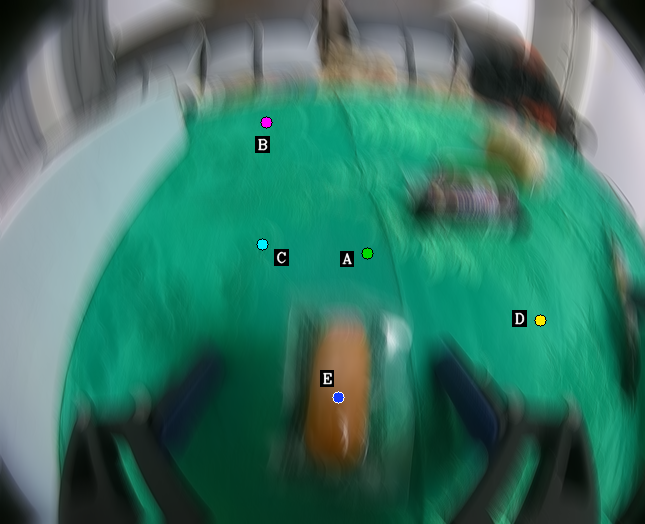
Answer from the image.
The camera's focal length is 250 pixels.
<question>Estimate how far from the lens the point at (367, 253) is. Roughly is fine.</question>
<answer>148 millimeters</answer>
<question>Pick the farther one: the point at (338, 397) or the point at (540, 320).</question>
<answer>the point at (540, 320)</answer>
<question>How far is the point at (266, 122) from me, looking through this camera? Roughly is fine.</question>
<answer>301 millimeters</answer>
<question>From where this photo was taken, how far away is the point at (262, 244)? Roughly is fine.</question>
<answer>155 millimeters</answer>
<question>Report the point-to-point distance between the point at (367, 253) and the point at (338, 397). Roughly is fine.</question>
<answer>90 millimeters</answer>
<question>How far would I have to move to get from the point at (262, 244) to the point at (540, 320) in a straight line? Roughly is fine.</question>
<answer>189 millimeters</answer>
